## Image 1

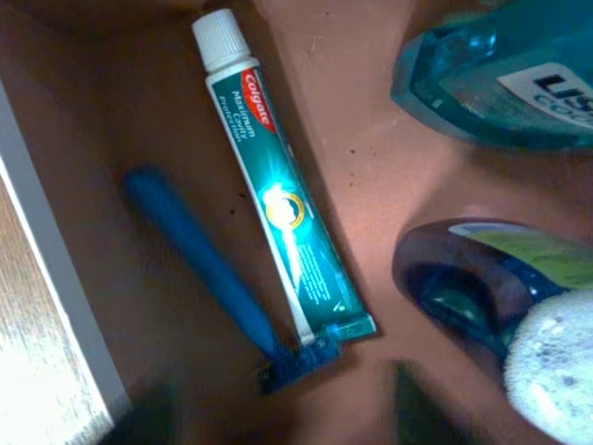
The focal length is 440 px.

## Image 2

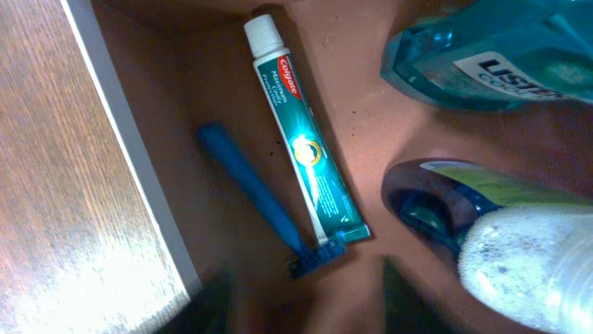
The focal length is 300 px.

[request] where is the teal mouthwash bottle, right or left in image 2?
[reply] right
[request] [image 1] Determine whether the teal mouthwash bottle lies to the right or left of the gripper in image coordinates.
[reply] right
